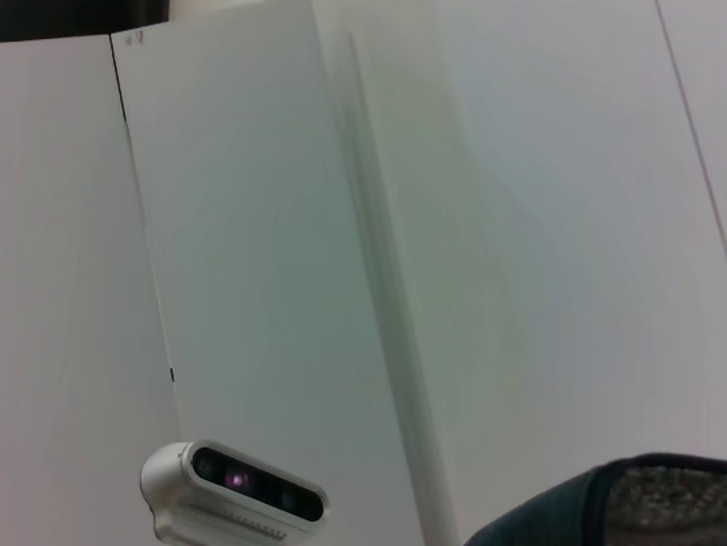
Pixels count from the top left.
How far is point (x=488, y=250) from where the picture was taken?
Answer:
The depth is 100.5 centimetres.
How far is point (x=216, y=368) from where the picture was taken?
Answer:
That's 139.6 centimetres.
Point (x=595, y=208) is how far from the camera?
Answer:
Maybe 77.1 centimetres.
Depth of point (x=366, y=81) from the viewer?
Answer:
That's 136.4 centimetres.
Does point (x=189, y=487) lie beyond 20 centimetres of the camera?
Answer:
yes
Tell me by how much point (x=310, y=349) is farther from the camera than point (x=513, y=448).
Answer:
My estimate is 37.9 centimetres.
